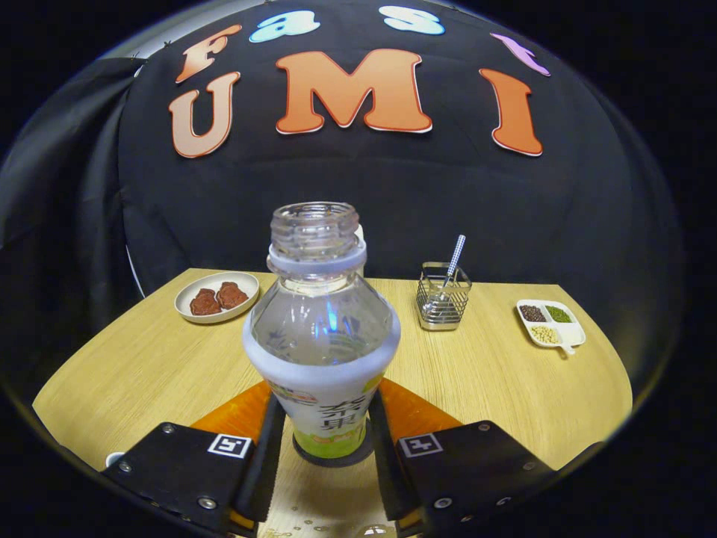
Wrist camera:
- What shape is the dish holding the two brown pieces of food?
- Round
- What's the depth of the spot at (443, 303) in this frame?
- 39.5 cm
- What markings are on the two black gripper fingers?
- Each finger has a square black and white tag on it.
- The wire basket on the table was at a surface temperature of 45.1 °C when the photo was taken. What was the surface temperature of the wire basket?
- 45.1 °C
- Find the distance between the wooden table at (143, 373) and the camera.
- 22.4 cm
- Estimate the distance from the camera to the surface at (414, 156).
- 46.2 cm
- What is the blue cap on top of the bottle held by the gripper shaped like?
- The bottle has no cap on.
